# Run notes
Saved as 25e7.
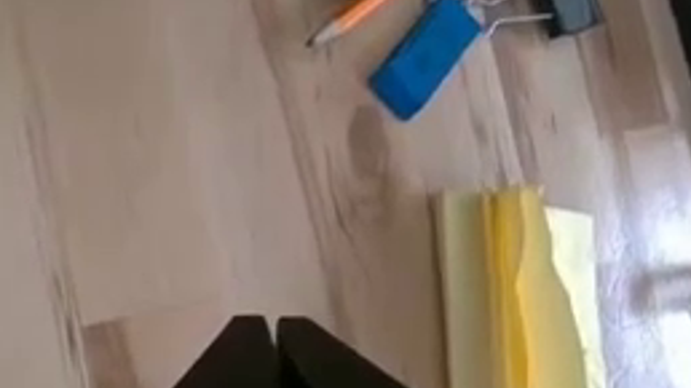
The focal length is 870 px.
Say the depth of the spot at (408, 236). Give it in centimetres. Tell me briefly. Approximately 30.2 cm.
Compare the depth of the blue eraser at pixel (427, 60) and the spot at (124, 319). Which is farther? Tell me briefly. The blue eraser at pixel (427, 60).
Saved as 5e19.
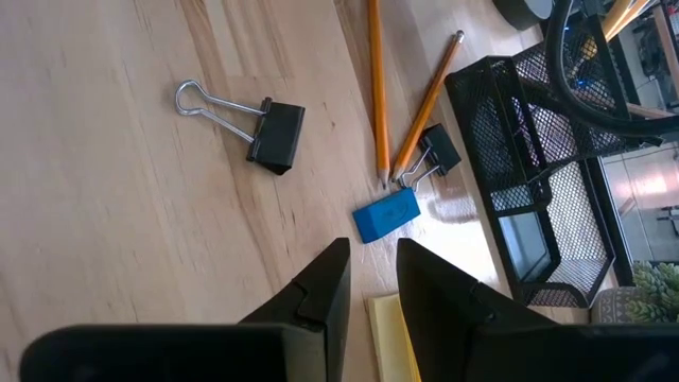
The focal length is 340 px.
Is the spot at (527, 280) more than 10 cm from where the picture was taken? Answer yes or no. yes
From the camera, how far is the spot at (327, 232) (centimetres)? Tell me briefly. Depth: 18.1 cm.
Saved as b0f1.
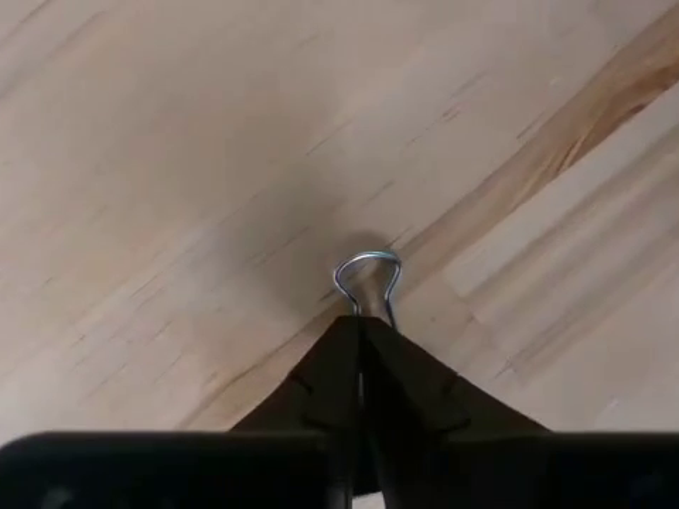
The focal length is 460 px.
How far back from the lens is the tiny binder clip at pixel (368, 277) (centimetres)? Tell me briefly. I'd say 10.0 cm.
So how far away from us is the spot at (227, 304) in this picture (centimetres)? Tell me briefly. That's 9.6 cm.
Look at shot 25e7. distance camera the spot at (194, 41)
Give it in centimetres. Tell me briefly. Depth: 26.9 cm.
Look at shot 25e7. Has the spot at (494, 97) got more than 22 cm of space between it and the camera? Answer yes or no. yes
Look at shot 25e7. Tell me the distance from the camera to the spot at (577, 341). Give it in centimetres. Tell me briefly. The camera is 29.0 cm from the spot at (577, 341).
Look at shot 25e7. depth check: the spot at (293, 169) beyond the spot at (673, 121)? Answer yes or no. no
